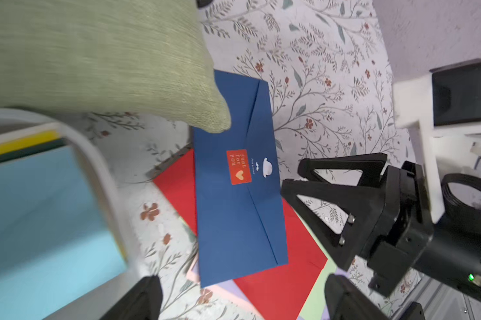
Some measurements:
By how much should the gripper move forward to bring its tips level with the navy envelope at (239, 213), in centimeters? 13.1 centimeters
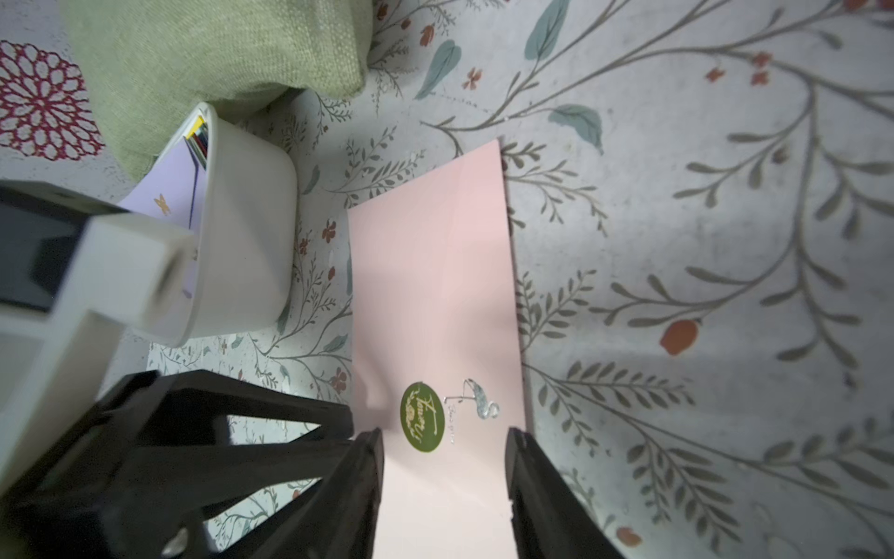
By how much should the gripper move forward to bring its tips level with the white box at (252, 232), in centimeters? 13.7 centimeters
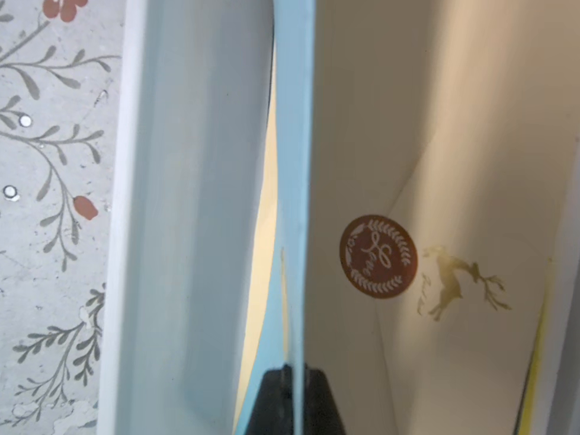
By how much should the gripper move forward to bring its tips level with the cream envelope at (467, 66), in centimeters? 6.6 centimeters
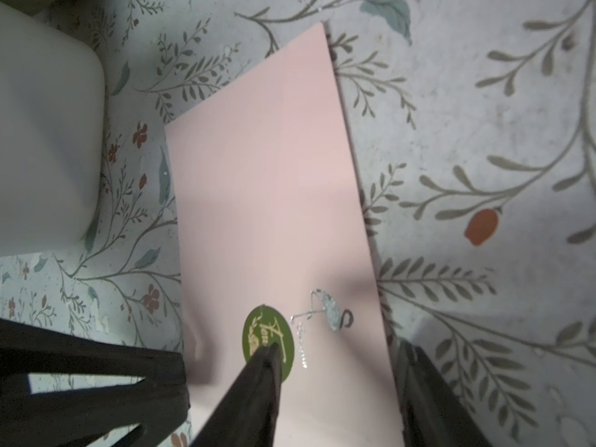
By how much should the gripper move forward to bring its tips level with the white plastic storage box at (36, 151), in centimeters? 10.3 centimeters
